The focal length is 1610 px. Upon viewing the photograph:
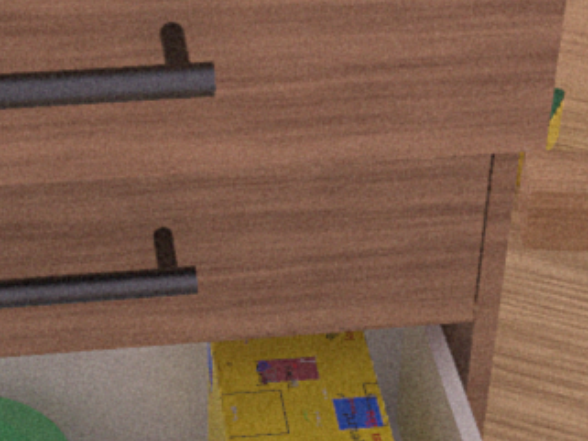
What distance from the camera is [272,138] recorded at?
0.54 metres

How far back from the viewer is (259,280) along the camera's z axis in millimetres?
652

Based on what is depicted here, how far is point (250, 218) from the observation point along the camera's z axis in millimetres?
633

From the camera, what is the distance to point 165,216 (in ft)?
2.06

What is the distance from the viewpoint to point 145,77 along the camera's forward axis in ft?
1.58
